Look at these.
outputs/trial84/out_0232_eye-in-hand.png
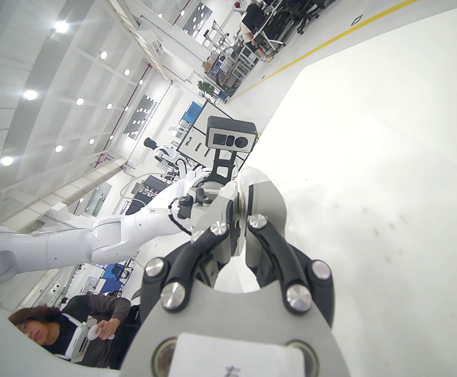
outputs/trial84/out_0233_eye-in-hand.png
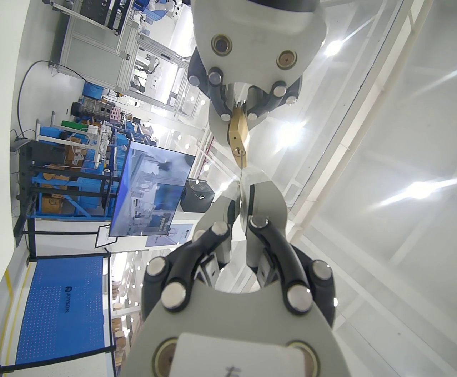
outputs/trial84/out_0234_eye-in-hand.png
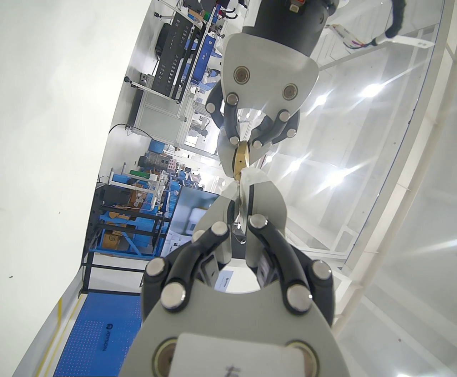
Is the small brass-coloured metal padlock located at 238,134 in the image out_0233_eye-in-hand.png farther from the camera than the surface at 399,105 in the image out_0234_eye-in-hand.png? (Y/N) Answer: N
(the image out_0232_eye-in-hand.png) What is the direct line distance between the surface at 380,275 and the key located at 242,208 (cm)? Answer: 17.4 cm
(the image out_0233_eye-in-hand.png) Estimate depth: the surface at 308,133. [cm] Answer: 335.6 cm
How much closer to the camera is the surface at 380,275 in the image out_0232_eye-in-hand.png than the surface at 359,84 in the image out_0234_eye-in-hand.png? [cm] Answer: 317.6 cm
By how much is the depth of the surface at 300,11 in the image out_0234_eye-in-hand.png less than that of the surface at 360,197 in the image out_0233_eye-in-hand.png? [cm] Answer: 276.4 cm
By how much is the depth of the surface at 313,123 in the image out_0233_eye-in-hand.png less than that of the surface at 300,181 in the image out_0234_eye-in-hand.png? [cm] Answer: 93.9 cm
